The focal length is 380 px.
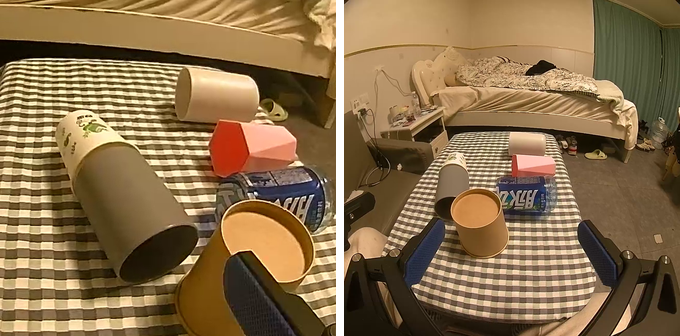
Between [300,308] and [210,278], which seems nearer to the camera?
[300,308]

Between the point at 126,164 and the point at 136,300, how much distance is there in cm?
11.0

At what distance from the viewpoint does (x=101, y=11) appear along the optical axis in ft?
4.02

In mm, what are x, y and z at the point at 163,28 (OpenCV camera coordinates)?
(0, -500, 1304)

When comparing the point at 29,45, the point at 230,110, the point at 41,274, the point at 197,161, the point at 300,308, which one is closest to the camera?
the point at 300,308

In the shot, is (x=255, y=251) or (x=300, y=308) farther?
(x=255, y=251)

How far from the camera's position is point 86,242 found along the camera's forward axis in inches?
12.47

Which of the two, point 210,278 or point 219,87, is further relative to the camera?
point 219,87

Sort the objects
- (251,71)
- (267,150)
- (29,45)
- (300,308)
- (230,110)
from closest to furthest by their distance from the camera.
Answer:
(300,308) < (267,150) < (230,110) < (29,45) < (251,71)

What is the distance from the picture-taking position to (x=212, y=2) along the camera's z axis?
1293 mm

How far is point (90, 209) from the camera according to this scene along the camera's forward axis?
297 millimetres

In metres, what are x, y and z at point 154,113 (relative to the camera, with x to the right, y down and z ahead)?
(-0.017, -0.073, 0.505)

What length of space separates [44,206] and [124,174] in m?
0.09

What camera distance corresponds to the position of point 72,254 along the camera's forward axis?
0.30m

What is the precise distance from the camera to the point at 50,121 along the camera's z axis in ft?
1.44

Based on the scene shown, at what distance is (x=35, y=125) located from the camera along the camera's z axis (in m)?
0.43

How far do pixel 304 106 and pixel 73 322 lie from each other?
5.912 feet

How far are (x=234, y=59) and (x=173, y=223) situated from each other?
4.148 ft

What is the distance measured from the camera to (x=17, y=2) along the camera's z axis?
115.7cm

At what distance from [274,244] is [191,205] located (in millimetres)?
138

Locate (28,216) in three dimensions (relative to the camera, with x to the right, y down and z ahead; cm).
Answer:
(-12.4, 4.5, 32.2)

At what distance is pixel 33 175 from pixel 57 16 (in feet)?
3.37

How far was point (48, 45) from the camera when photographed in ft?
4.76
